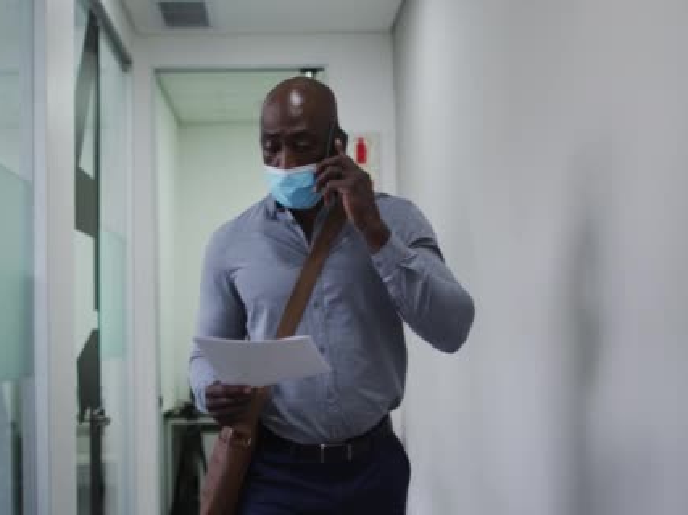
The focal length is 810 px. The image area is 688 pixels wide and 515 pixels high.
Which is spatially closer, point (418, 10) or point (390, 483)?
point (390, 483)

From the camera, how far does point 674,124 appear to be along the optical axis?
1.17 metres

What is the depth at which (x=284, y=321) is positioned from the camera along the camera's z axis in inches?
53.7

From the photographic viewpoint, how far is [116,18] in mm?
3680

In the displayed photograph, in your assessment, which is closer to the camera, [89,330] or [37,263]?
[37,263]

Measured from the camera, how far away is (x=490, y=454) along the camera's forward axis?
90.4 inches

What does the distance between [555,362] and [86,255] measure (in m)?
2.09

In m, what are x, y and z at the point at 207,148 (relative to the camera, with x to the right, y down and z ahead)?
(-1.07, -0.85, 6.35)

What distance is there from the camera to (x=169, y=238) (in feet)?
18.6

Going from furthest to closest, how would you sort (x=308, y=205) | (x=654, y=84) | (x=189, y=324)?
(x=189, y=324)
(x=308, y=205)
(x=654, y=84)

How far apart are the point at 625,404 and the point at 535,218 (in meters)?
0.59

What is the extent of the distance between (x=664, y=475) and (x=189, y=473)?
4652 mm

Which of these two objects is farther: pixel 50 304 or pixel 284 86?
pixel 50 304

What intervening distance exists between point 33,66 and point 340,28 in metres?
2.09

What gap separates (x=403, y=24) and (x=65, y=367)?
2305mm

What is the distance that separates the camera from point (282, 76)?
4.76 m

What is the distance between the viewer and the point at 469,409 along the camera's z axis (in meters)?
2.56

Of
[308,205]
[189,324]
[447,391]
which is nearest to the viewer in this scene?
[308,205]

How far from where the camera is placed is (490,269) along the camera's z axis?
225 cm

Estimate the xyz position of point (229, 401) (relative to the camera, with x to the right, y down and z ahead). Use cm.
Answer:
(-18, 23, 130)

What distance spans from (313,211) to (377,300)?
0.69 ft

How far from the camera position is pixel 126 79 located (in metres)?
4.16

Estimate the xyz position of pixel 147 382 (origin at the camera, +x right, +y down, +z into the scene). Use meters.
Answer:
(-0.99, 0.63, 4.09)
